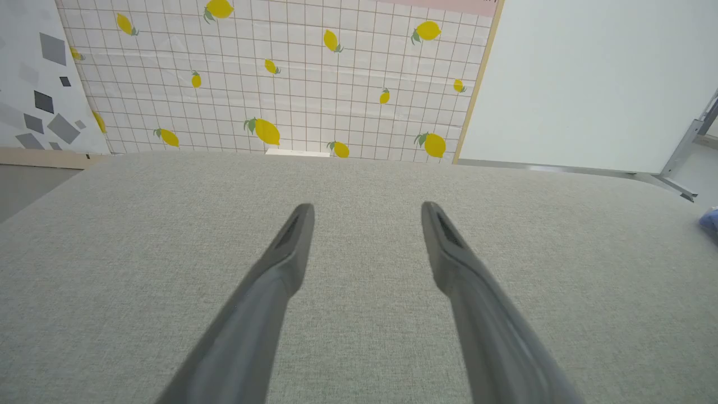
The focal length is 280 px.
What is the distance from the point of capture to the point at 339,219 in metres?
0.313

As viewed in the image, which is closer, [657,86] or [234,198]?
[234,198]

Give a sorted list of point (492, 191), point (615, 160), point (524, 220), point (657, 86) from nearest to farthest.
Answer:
point (524, 220), point (492, 191), point (657, 86), point (615, 160)

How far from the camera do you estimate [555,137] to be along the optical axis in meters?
1.167

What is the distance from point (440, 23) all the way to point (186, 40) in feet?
2.434

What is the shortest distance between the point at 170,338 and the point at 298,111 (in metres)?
0.813

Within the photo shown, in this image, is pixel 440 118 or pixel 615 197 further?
pixel 440 118

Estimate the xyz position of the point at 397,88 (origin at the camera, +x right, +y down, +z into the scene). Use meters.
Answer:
(0.127, -0.332, 0.880)

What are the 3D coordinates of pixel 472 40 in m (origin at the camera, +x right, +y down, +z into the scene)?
(0.341, -0.454, 0.811)

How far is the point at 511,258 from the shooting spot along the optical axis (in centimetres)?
28.2

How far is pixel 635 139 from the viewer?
118.5cm

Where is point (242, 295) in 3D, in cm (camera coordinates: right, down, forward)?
(-2.9, 2.6, 6.8)

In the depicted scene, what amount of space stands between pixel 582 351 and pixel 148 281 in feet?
1.185

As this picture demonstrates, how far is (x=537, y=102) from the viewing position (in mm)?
1080

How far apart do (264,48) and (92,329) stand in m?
0.814

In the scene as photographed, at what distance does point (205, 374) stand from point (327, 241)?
23.2 centimetres

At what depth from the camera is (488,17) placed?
78.1cm

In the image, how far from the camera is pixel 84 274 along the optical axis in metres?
0.230

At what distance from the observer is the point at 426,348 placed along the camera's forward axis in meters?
0.200

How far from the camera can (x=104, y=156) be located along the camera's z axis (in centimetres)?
96.7

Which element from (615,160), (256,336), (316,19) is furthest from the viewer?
(615,160)

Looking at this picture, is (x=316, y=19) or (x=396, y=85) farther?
(x=396, y=85)

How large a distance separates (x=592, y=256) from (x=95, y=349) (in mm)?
460
